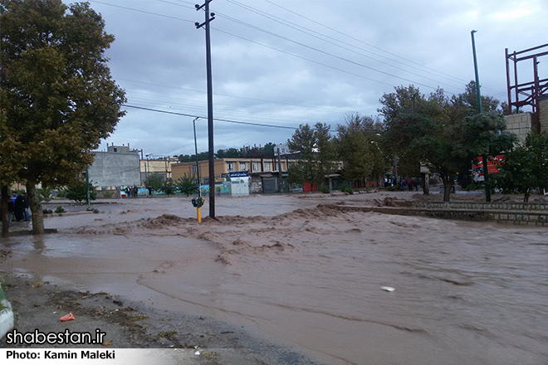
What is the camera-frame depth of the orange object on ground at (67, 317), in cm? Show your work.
Edges: (60, 321), (72, 313)
Actual size across the view: about 16.5 cm
Size in the image = sqrt((72 - 60)^2 + (321 - 313)^2) = 14 px
Focal length: about 390 px
Distance = focal length * actual size / size in the image = 390 * 16.5 / 14 = 459.6 cm
